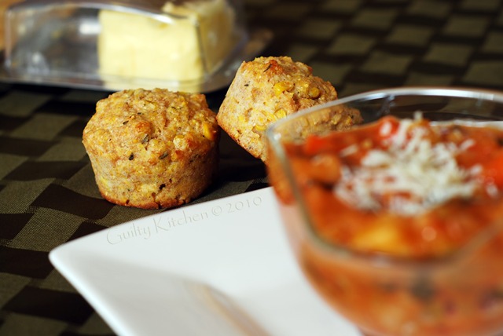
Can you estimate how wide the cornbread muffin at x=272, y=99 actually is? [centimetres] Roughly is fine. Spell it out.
Five centimetres
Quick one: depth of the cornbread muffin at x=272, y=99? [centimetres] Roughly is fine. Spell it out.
Forty-five centimetres
